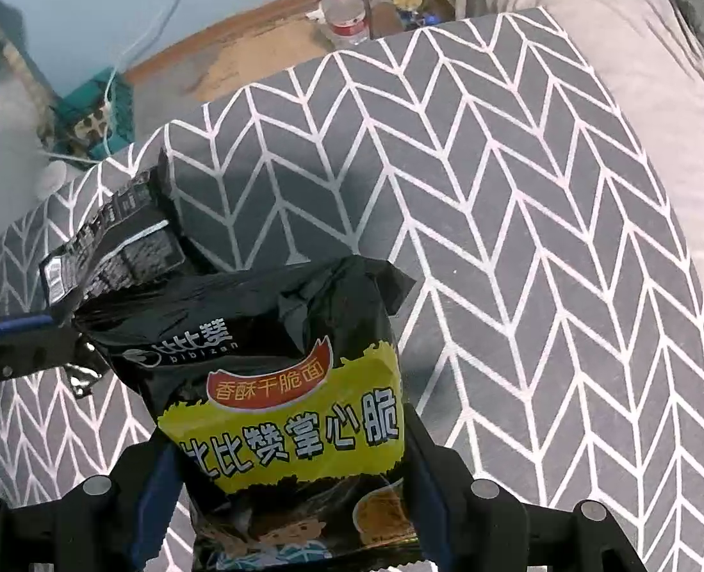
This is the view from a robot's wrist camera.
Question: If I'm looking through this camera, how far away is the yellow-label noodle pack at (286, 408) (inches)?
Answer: 3.3

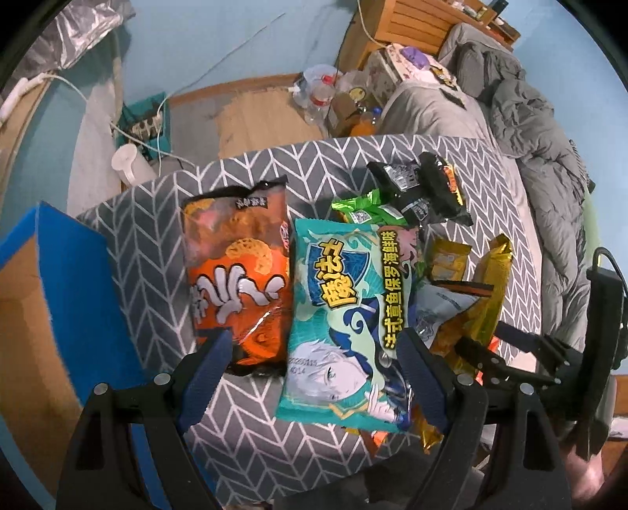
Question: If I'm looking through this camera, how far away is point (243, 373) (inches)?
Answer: 6.9

